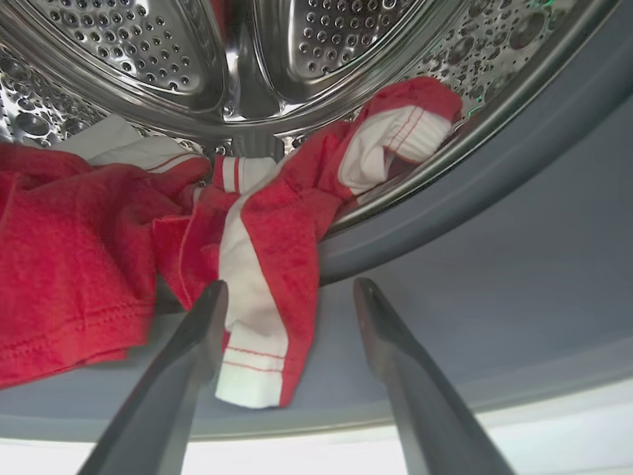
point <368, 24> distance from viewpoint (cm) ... 32.5
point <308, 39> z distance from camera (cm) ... 32.8
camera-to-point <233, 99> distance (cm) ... 35.5
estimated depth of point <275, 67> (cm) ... 34.3
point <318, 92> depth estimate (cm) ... 36.3
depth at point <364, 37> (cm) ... 33.4
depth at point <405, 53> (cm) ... 34.0
